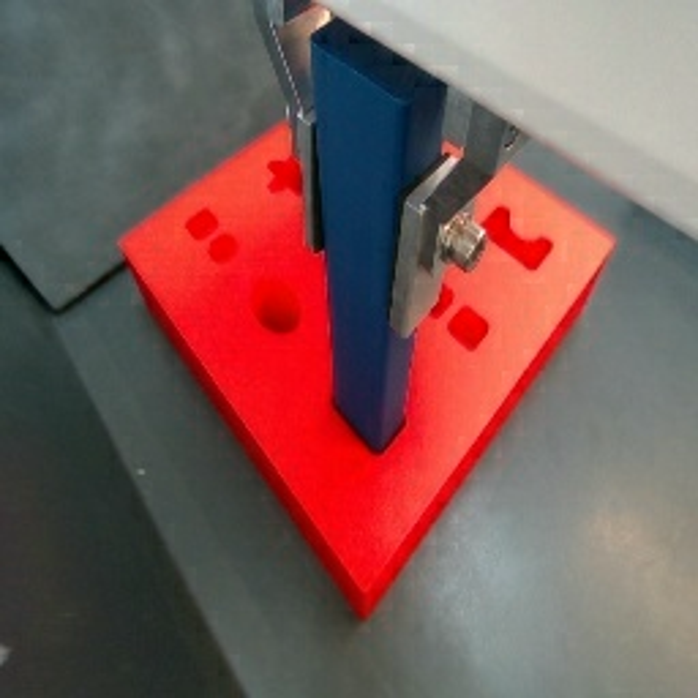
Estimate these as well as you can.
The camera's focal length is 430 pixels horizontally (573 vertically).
- Depth reading at pixel x=393, y=535?
- approx. 19.0 cm
- checking depth order, pixel x=69, y=107 or pixel x=486, y=483 nearer the camera?
- pixel x=486, y=483
- Find the depth of pixel x=505, y=173.
- approx. 29.9 cm
- Compare pixel x=246, y=244 with pixel x=200, y=565: which one is closer to the camera?
- pixel x=200, y=565
- what is distance of pixel x=661, y=421 to the camera
- approx. 26.6 cm
- How far are pixel x=661, y=421 and pixel x=246, y=244 from each other?
- approx. 27.6 cm
